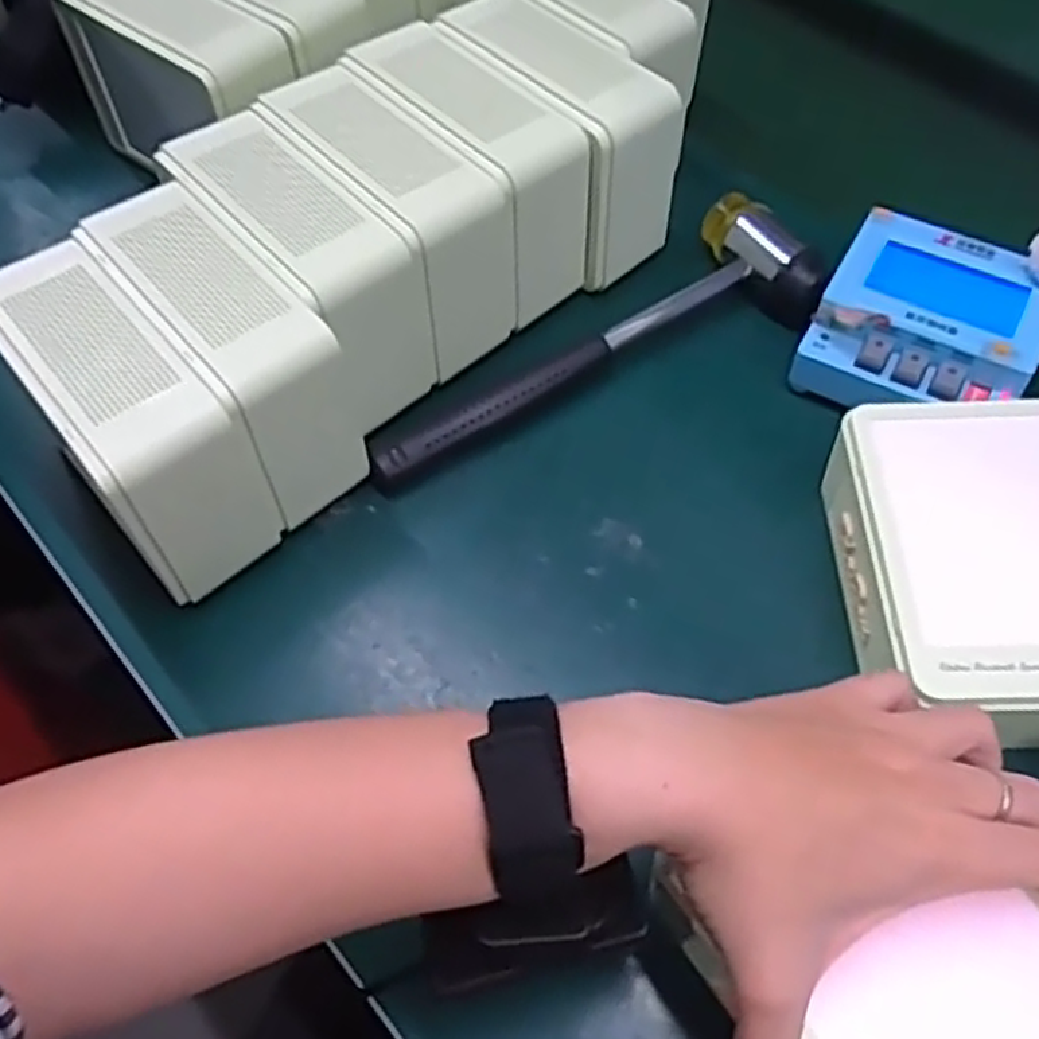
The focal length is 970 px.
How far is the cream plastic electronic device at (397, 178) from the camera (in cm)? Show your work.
Endpoints: (332, 65), (506, 338)
Actual span ≈ 16.4 cm
Apparent span = sqrt((506 - 332)^2 + (338 - 65)^2) = 324 px
Depth = focal length * actual span / apparent span = 970 * 16.4 / 324 = 49.1 cm
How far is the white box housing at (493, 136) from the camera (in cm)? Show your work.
Endpoints: (411, 24), (581, 287)
Actual span ≈ 16.4 cm
Apparent span = sqrt((581 - 411)^2 + (287 - 24)^2) = 313 px
Depth = focal length * actual span / apparent span = 970 * 16.4 / 313 = 50.8 cm
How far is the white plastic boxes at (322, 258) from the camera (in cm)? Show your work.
Endpoints: (223, 120), (428, 391)
Actual span ≈ 16.4 cm
Apparent span = sqrt((428 - 223)^2 + (391 - 120)^2) = 340 px
Depth = focal length * actual span / apparent span = 970 * 16.4 / 340 = 46.8 cm
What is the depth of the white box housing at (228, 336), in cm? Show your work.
Endpoints: (142, 193), (346, 491)
Actual span ≈ 16.8 cm
Apparent span = sqrt((346 - 142)^2 + (491 - 193)^2) = 361 px
Depth = focal length * actual span / apparent span = 970 * 16.8 / 361 = 45.1 cm
